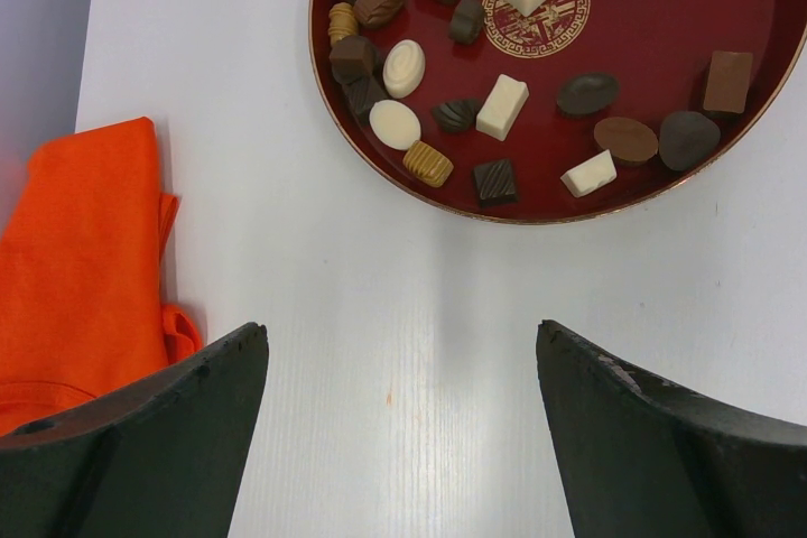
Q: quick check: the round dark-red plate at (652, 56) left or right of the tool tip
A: Should be right.
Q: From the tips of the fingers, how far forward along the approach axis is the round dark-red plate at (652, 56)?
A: Close to 21.1 cm.
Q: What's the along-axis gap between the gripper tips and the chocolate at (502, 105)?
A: Approx. 19.0 cm.
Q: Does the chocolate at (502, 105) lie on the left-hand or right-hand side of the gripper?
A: For the chocolate at (502, 105), it's right.
